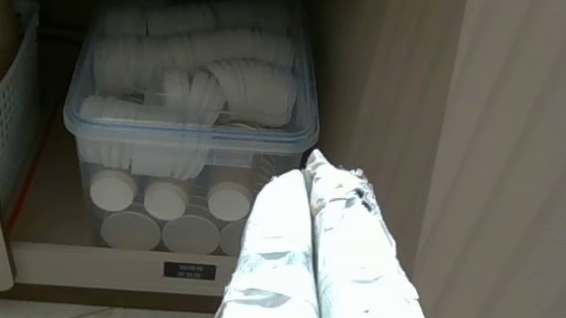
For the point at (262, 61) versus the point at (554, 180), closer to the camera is the point at (554, 180).
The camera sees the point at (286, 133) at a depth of 74.1 cm.
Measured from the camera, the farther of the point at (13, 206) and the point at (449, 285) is the point at (13, 206).
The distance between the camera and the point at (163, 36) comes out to 90.9 cm.
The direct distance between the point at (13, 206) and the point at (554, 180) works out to 76.8 cm.
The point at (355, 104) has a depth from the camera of 71.0 cm.
